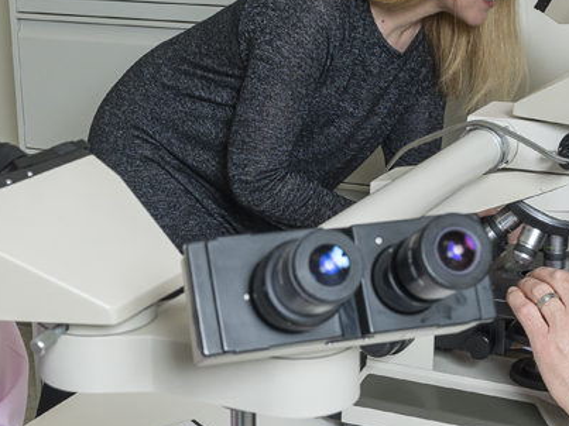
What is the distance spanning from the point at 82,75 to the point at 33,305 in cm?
250

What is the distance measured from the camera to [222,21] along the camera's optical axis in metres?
2.16

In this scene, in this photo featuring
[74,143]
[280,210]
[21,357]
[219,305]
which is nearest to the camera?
[219,305]

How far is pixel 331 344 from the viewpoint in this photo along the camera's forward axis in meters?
0.71

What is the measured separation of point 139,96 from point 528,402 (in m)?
1.13

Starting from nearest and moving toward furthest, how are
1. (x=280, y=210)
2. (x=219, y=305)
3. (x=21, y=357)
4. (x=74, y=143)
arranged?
(x=219, y=305) < (x=74, y=143) < (x=21, y=357) < (x=280, y=210)

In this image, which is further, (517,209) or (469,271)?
(517,209)

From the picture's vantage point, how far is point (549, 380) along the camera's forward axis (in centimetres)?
126

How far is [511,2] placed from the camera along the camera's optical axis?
2259 millimetres

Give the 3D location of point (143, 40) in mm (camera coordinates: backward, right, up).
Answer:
(-3065, -371, 454)

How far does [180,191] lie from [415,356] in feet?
2.82

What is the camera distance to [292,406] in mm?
738

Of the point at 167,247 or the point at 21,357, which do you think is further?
the point at 21,357

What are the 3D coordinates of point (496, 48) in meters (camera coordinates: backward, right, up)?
(-2.27, 0.42, 0.32)

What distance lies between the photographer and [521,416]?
133 centimetres

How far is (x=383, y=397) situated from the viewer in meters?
1.39

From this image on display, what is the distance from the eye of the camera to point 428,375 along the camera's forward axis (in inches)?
57.2

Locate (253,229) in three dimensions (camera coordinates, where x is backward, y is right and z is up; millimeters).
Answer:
(-2265, -61, -33)

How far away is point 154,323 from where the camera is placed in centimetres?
76

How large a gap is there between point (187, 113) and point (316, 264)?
5.14 ft

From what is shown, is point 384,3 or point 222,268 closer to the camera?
point 222,268

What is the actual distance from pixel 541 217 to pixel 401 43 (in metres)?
0.86

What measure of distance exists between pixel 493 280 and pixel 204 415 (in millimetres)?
426
